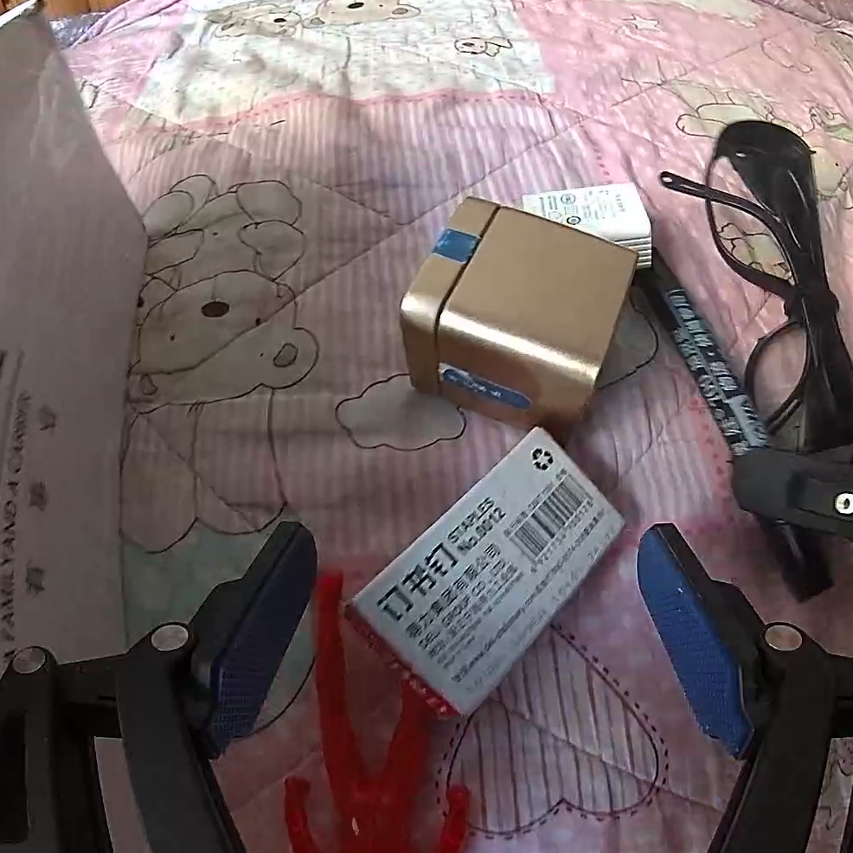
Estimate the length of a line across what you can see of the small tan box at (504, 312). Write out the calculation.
True size ~ 5.1 cm
Opposite edges: (414, 281), (607, 349)
Size in the image = sqrt((607 - 414)**2 + (349 - 281)**2) = 205 px
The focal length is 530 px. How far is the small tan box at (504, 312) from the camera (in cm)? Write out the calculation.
Depth = focal length * true size / size in the image = 530 * 5.1 / 205 = 13.2 cm
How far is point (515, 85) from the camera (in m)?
0.249
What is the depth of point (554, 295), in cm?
13.1
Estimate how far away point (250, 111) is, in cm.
23.4
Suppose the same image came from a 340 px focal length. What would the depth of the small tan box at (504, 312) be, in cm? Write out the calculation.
Depth = focal length * true size / size in the image = 340 * 5.1 / 205 = 8.5 cm
